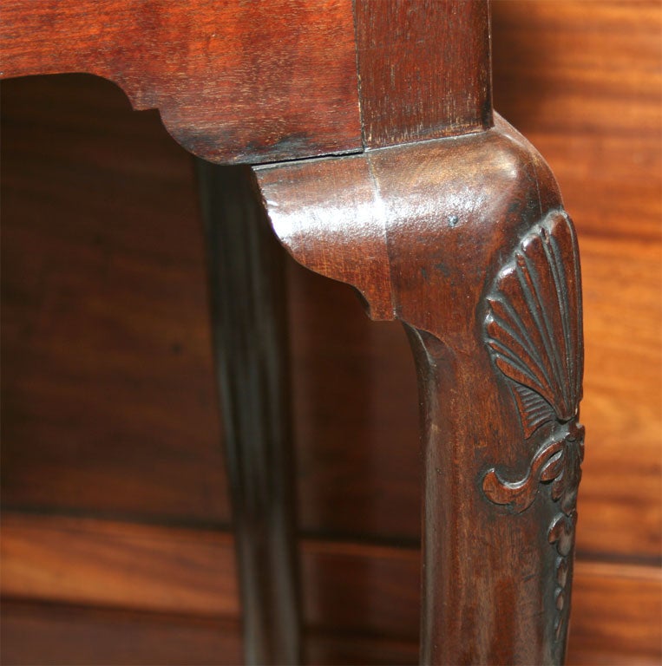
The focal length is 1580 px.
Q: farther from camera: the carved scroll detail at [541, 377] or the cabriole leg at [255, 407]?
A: the cabriole leg
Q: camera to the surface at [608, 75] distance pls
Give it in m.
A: 1.003 meters
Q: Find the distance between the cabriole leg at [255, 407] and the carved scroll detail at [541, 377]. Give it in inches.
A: 16.3 inches
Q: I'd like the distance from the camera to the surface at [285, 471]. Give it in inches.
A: 41.4 inches
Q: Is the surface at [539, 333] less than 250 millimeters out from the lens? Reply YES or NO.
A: NO
